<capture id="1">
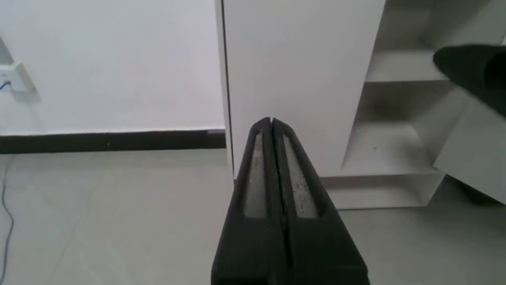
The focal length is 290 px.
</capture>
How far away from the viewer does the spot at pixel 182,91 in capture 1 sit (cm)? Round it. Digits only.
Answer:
69
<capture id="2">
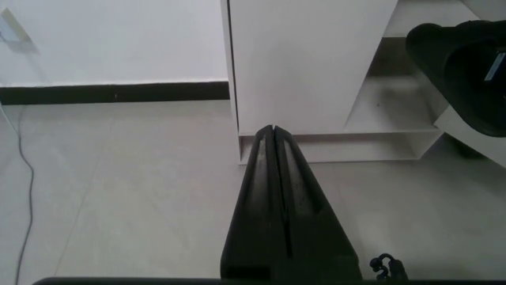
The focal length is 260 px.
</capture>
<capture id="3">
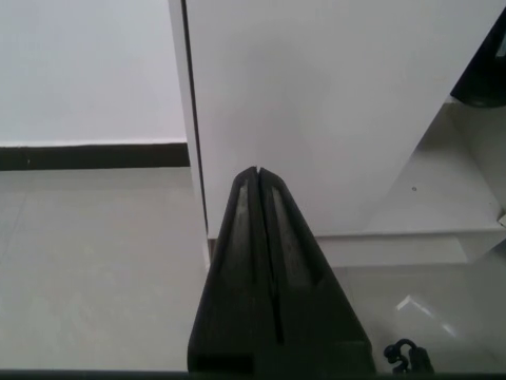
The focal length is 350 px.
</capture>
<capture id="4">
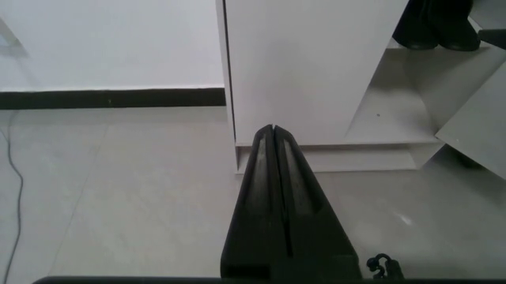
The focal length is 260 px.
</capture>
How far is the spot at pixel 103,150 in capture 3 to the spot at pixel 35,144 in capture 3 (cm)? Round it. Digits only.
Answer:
12
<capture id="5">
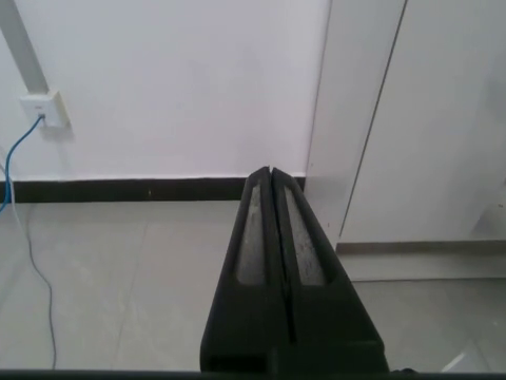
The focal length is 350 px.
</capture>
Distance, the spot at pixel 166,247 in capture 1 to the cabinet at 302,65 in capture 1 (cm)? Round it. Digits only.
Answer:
44
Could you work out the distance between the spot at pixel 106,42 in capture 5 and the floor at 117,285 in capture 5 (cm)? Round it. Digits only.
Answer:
41
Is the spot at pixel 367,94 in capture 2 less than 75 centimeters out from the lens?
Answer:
yes
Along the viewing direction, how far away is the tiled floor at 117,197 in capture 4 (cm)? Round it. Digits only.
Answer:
56
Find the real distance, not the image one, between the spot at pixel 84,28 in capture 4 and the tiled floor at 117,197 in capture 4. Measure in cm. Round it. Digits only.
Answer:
36
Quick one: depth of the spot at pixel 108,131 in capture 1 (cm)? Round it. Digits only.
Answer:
74
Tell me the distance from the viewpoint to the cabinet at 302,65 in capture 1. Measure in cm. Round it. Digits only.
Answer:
43
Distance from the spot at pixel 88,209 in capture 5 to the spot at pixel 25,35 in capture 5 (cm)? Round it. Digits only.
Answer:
35
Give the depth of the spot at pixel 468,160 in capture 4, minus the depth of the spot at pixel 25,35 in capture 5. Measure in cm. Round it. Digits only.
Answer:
9
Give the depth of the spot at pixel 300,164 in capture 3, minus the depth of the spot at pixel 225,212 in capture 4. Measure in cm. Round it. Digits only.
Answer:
-20
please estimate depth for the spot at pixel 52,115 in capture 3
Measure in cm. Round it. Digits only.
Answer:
54
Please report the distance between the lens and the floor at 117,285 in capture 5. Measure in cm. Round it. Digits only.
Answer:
61
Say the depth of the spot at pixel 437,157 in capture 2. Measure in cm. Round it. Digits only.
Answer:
63
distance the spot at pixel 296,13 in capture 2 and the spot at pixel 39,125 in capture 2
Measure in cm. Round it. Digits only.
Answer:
71
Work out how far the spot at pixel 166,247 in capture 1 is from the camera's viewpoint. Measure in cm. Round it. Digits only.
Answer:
60
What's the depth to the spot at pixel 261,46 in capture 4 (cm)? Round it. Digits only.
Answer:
33
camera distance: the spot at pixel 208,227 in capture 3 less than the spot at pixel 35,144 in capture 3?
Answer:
yes
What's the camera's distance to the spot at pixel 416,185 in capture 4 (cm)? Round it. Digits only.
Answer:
60
